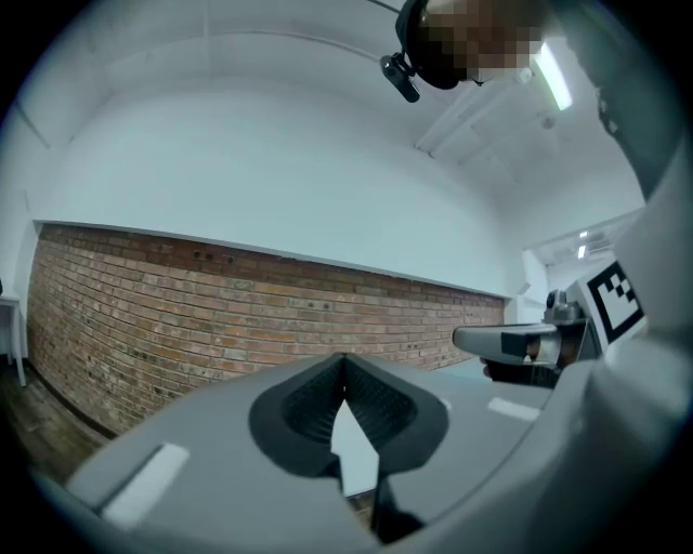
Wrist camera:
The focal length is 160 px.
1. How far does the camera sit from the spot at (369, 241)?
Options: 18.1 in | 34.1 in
34.1 in
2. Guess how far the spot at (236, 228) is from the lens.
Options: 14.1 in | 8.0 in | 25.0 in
25.0 in
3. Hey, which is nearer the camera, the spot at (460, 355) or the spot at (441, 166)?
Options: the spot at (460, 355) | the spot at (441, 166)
the spot at (460, 355)
